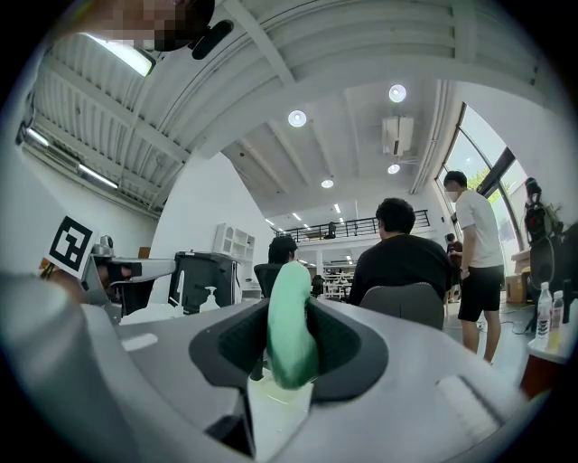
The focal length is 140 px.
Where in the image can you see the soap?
[290, 316]

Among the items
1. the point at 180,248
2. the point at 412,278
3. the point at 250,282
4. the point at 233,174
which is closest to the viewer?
the point at 412,278

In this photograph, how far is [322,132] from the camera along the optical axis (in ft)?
13.606

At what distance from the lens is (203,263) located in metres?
1.157

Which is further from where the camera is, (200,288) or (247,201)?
(247,201)

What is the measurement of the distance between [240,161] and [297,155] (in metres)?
2.484

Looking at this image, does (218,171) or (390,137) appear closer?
(218,171)

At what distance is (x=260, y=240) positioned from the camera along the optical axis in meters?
3.795

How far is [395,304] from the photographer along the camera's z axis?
1.408 feet

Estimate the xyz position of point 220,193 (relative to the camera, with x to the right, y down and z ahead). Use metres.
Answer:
(-1.501, -0.867, 2.760)

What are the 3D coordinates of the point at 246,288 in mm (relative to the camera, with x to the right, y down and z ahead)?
(-841, 1089, 2500)

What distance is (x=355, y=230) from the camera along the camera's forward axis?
5900mm

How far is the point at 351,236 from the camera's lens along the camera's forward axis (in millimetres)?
5715

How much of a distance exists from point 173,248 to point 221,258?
60.7cm

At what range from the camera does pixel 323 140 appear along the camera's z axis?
14.530 feet

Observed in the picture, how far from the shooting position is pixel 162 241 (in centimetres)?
113.0

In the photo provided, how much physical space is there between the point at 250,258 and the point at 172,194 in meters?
2.211

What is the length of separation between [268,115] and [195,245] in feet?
7.355
